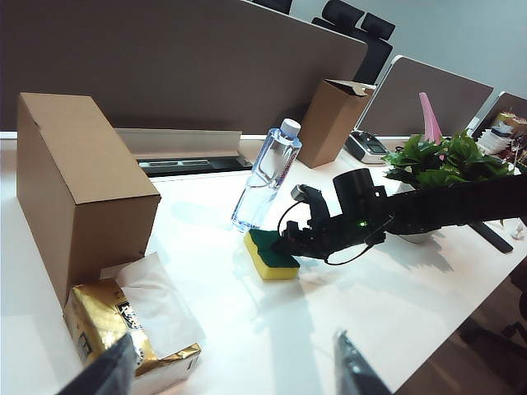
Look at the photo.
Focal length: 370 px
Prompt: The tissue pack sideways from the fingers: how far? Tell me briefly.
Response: The lateral offset of the tissue pack from the gripper fingertips is 17.8 cm left.

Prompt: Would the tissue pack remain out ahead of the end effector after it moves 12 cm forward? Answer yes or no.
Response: Yes

